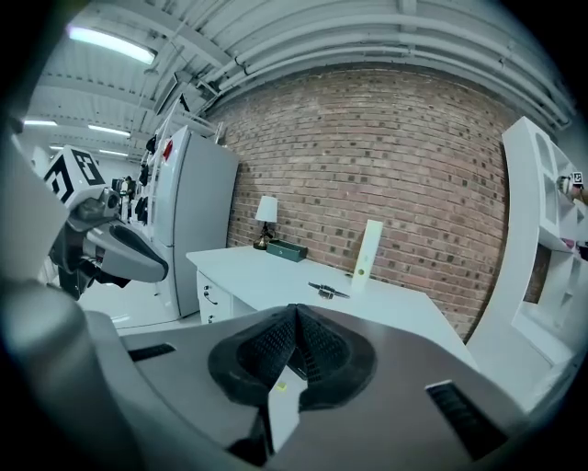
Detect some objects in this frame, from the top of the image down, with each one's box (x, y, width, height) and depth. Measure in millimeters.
white refrigerator: [153, 127, 86, 190], 866 mm
table lamp: [254, 196, 23, 54], 942 mm
green box: [266, 240, 42, 22], 836 mm
black wristwatch: [308, 282, 42, 17], 513 mm

